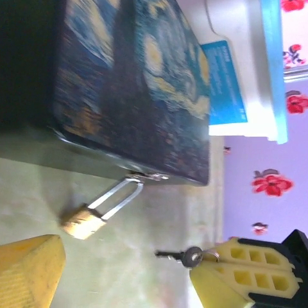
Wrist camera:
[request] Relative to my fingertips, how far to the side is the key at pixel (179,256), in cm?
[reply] left by 0.5 centimeters
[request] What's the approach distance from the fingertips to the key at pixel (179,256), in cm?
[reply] around 4.0 centimeters
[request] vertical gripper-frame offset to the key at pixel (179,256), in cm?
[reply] down by 6.4 centimeters
